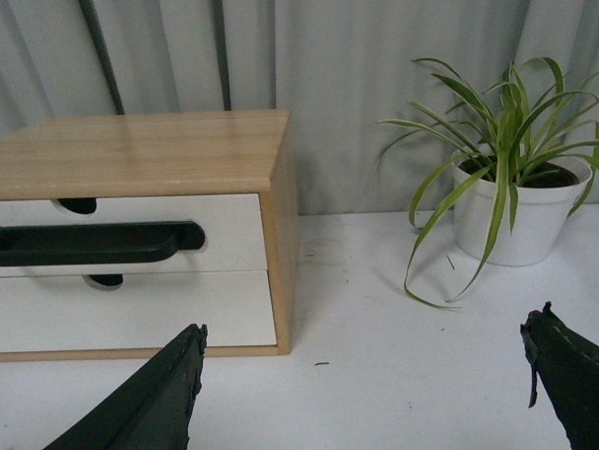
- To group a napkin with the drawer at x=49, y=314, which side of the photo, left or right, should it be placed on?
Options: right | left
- left
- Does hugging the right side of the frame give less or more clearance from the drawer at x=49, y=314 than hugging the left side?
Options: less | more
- more
